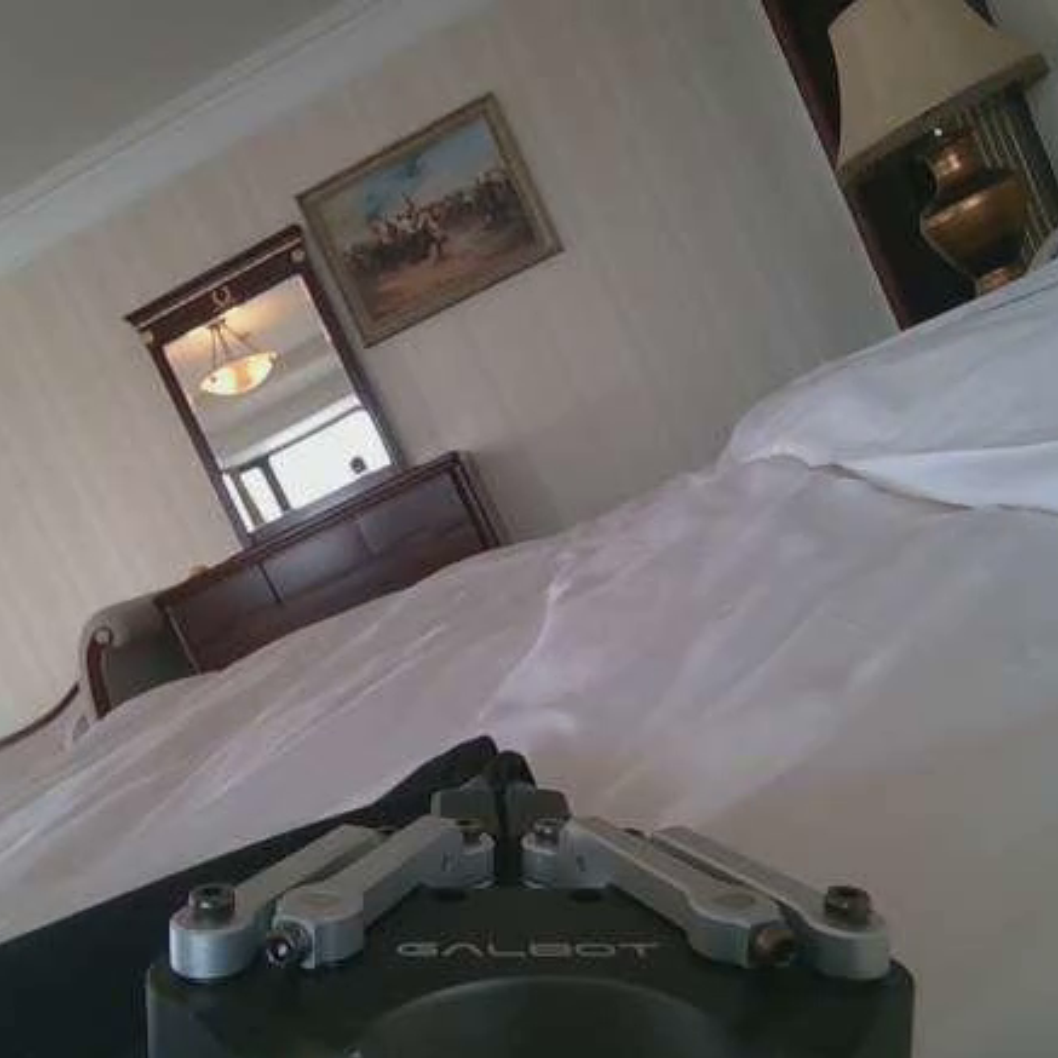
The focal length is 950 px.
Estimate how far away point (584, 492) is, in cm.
348.3
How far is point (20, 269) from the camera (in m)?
3.603
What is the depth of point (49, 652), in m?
3.797
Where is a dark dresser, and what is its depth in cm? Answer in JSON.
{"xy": [424, 519], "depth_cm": 308.6}
